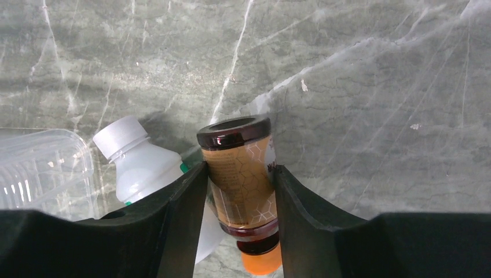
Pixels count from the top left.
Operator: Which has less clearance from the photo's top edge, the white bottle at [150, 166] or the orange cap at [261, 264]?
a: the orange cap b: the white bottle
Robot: b
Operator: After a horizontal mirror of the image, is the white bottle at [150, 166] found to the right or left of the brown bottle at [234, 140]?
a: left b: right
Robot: b
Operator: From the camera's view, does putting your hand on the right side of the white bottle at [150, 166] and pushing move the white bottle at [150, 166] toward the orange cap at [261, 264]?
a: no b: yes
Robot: a
